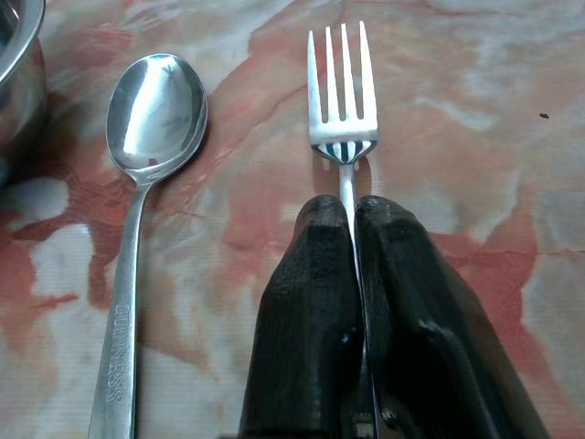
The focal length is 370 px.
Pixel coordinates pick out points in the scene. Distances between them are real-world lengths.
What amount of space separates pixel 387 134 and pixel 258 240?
0.063 metres

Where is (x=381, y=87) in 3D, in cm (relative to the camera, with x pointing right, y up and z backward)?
(3.7, 5.4, -15.4)

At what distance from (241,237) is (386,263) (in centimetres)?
6.1

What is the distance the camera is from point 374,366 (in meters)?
0.067

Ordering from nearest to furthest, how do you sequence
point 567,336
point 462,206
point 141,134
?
point 567,336
point 462,206
point 141,134

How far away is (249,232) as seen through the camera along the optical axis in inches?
4.62

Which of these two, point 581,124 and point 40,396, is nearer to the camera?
point 40,396

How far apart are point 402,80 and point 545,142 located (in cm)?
5.9

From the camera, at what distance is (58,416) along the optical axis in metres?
0.092

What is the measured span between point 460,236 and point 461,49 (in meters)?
0.104

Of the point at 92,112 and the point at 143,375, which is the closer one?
the point at 143,375

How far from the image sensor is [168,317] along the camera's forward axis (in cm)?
10.1

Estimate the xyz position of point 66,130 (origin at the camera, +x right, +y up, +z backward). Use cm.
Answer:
(-9.6, 3.7, -15.7)

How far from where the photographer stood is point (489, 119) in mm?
140

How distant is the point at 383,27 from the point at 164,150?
0.417ft

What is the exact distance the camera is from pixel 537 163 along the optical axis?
0.411ft

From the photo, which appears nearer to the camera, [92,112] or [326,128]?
[326,128]

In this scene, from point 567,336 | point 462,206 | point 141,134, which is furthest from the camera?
point 141,134

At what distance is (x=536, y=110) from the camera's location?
5.58 inches

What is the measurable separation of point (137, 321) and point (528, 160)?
13.5 cm

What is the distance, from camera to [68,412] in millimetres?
92

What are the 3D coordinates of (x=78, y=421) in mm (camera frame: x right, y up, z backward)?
(-52, -50, -90)

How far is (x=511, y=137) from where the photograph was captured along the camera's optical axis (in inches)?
5.24
